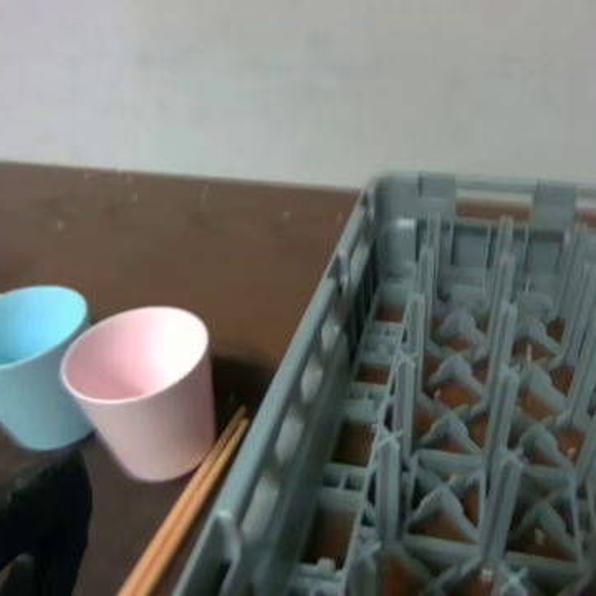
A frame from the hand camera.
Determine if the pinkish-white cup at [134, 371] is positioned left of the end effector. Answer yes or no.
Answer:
Yes
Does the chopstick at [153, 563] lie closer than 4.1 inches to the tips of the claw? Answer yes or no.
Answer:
No
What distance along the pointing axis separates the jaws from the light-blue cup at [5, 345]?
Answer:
Approx. 21.7 centimetres.
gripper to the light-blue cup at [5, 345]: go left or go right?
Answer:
For the light-blue cup at [5, 345], it's left.
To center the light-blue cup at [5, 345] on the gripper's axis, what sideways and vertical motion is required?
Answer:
It's 23.0 centimetres left and 9.6 centimetres down in the gripper's frame.
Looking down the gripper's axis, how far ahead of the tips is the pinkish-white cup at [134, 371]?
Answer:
Estimated 20.7 centimetres.
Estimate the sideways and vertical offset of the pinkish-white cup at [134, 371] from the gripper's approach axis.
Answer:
You'd move 14.6 centimetres left and 10.8 centimetres down.
